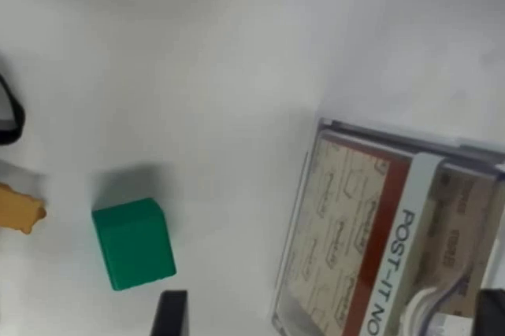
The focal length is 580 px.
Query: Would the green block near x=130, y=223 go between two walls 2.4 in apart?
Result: Yes.
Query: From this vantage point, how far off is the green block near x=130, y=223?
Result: 9.8 in.
